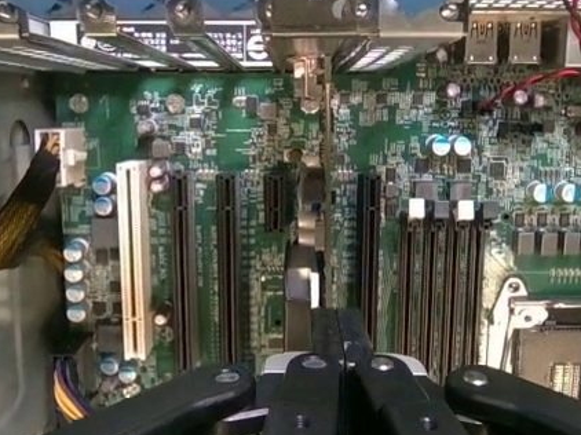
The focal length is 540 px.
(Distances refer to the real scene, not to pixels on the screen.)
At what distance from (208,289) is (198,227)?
2.8 centimetres

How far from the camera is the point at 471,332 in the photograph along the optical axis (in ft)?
0.813

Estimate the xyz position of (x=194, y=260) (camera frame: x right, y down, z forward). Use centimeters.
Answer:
(-4.2, 1.9, 24.2)

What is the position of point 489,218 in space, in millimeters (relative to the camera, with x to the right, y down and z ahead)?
(83, 0, 225)

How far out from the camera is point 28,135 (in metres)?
0.225

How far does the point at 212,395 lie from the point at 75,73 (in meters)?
0.178

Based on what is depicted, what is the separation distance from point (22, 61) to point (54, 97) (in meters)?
0.066

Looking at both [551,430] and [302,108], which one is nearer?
[551,430]

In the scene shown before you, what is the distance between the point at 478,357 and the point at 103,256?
0.175 metres

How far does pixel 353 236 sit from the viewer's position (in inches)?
9.55

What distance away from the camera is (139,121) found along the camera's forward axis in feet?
0.762

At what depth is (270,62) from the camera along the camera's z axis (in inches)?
8.09

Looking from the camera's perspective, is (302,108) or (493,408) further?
(302,108)

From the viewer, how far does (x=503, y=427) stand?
102 mm

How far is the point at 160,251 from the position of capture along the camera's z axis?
0.242 meters

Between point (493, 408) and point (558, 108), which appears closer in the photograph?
point (493, 408)

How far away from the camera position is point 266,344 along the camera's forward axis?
0.252 meters

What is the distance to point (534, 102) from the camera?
22.0 centimetres

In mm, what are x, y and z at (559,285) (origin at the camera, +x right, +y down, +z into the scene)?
(122, 31, 247)

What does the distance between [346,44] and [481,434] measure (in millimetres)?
95

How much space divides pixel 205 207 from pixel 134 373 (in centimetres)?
8.2
